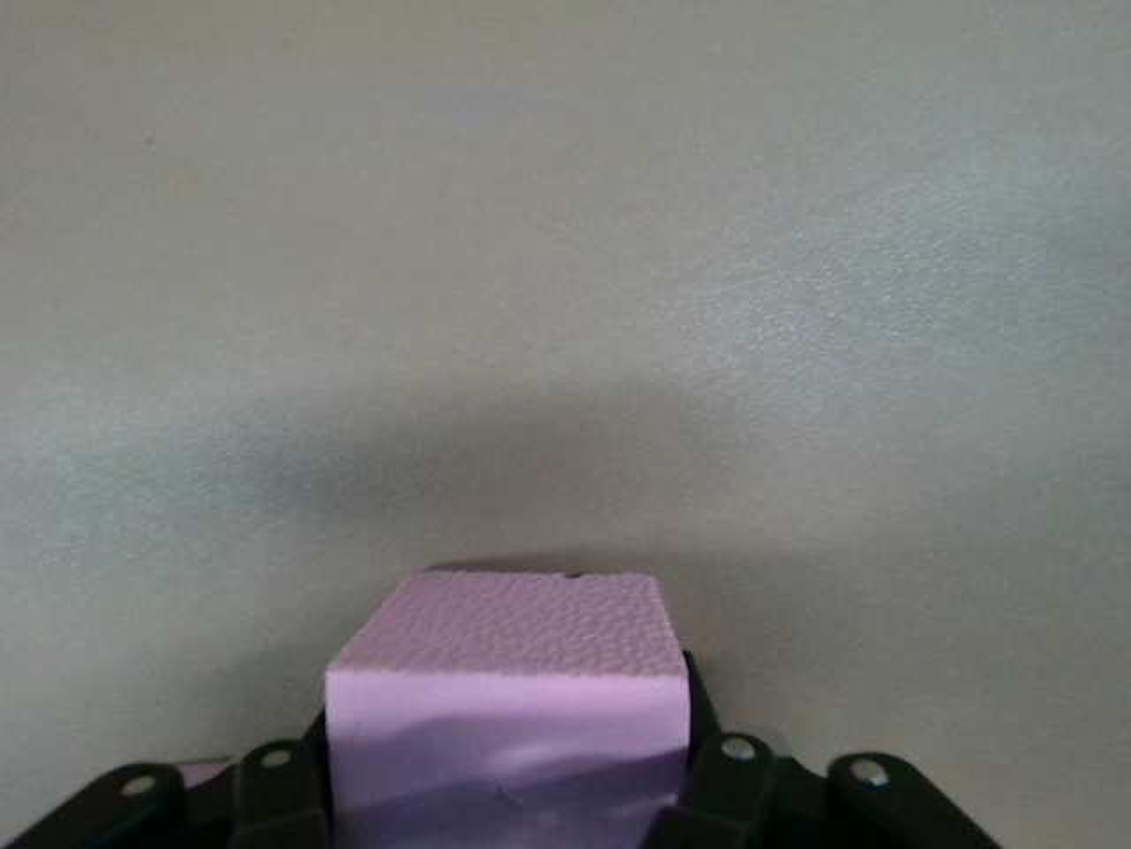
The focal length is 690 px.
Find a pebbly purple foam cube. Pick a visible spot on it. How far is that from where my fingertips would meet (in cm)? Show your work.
Where the fingertips would meet: at (524, 676), depth ≈ 16.4 cm
Pebbly purple foam cube: at (508, 711), depth ≈ 11.4 cm
Ahead = object depth - fingertip depth = 11.4 - 16.4 = -5.0 cm
Right of the fingertips ≈ 0.1 cm
Down from the fingertips ≈ -1.2 cm
Distance = sqrt(ahead^2 + right^2 + down^2) = sqrt((-5.0)^2 + 0.1^2 + (-1.2)^2) = 5.1 cm
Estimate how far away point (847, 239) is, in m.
0.16
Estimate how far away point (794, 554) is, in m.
0.17
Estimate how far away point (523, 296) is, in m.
0.17
